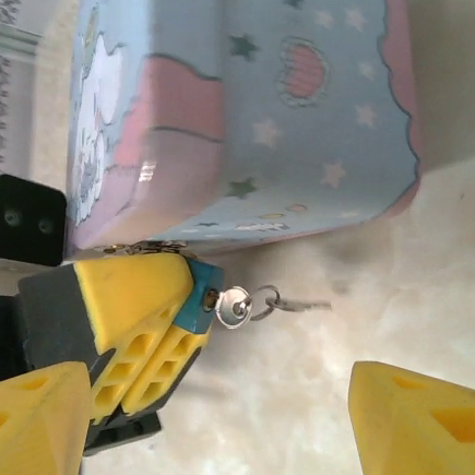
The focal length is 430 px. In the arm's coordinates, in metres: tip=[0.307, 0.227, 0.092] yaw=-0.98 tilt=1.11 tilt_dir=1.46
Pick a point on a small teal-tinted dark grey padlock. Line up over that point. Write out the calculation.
Small teal-tinted dark grey padlock: pixel (200, 297)
Where the gripper would land: (432, 351)
Gap right in the image ≈ -0.047 m
Gap up in the image ≈ 0.017 m
Image right, in the arm's axes = (cos(yaw), sin(yaw)) = (cos(-0.98), sin(-0.98)) = (0.557, -0.830)
Image up, in the arm's axes = (-sin(yaw), cos(yaw)) = (0.830, 0.557)
Move = gap right × image right + gap up × image up = -0.047 × (0.557, -0.830) + 0.017 × (0.830, 0.557) = (-0.012, 0.048) m
Target = tip + move = (0.307, 0.227) + (-0.012, 0.048) = (0.295, 0.275) m
Length of the move = √((-0.012)² + 0.048²) = 0.049 m
Lined up already (within 0.02 m)? 0.049 ≥ 0.02, so no
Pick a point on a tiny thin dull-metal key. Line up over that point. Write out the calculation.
Tiny thin dull-metal key: pixel (305, 305)
Where the gripper would land: (432, 351)
Gap right in the image ≈ -0.055 m
Gap up in the image ≈ 0.014 m
Image right, in the arm's axes = (cos(yaw), sin(yaw)) = (cos(-0.98), sin(-0.98)) = (0.557, -0.830)
Image up, in the arm's axes = (-sin(yaw), cos(yaw)) = (0.830, 0.557)
Move = gap right × image right + gap up × image up = -0.055 × (0.557, -0.830) + 0.014 × (0.830, 0.557) = (-0.019, 0.053) m
Target = tip + move = (0.307, 0.227) + (-0.019, 0.053) = (0.288, 0.280) m
Length of the move = √((-0.019)² + 0.053²) = 0.056 m
Lined up already (within 0.02 m)? 0.056 ≥ 0.02, so no
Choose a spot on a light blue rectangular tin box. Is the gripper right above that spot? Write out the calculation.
Light blue rectangular tin box: pixel (305, 118)
Where the gripper would land: (432, 351)
Gap right in the image ≈ 0.017 m (measured in the arm's xy plane; from this camera angle, the point appears left of the landing spot)
Gap up in the image ≈ 0.057 m
Image right, in the arm's axes = (cos(yaw), sin(yaw)) = (cos(-0.98), sin(-0.98)) = (0.557, -0.830)
Image up, in the arm's axes = (-sin(yaw), cos(yaw)) = (0.830, 0.557)
Move = gap right × image right + gap up × image up = 0.017 × (0.557, -0.830) + 0.057 × (0.830, 0.557) = (0.057, 0.018) m
Target = tip + move = (0.307, 0.227) + (0.057, 0.018) = (0.364, 0.245) m
Length of the move = √(0.057² + 0.018²) = 0.060 m
Lined up (within 0.02 m)? 0.060 ≥ 0.02, so no
